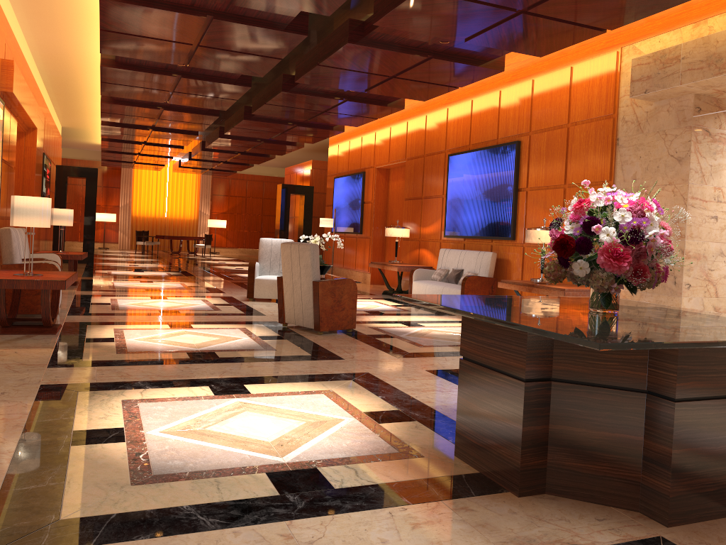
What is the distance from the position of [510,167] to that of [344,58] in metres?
3.04

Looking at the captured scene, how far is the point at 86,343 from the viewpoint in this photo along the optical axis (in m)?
5.49

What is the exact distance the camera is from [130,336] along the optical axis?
5997 mm

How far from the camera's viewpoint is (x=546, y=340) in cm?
266

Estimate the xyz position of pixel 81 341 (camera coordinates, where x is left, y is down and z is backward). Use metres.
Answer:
(2.50, 0.84, -5.58)

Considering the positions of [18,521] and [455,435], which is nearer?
[18,521]

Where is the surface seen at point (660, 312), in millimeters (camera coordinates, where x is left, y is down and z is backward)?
(-1539, 337, -3251)

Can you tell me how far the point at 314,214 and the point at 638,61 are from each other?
14671mm

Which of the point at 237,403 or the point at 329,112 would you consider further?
the point at 329,112

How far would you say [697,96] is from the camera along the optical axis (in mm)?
6571

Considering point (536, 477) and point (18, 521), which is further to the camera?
point (536, 477)

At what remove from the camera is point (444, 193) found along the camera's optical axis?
11.2m

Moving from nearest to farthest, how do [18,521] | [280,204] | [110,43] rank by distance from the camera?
1. [18,521]
2. [110,43]
3. [280,204]

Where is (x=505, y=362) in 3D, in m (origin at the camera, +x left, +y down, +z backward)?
(-0.62, 0.51, -2.75)

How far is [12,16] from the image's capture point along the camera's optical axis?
368 inches

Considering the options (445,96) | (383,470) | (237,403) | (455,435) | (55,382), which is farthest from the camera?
(445,96)

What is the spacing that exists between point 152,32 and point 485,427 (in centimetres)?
624

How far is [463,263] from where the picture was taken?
9933mm

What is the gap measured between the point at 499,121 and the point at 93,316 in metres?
6.41

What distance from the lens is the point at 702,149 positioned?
6.63 meters

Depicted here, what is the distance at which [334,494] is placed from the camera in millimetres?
2560

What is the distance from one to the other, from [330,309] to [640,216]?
418 centimetres

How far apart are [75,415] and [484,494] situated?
2.23m
